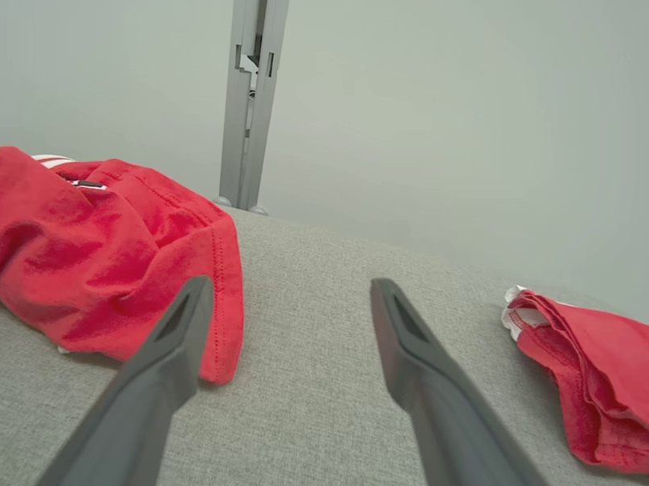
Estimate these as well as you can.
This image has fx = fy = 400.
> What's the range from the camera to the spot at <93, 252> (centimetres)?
About 22.1 cm.
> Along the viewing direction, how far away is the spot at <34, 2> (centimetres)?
Roughly 59.8 cm.
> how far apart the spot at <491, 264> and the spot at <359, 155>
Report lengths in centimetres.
I'd say 32.6 cm.
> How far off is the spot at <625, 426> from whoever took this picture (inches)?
I'd estimate 9.3 in.
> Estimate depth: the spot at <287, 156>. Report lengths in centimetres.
Estimated at 70.4 cm.
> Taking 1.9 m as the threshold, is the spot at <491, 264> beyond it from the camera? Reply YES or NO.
NO.
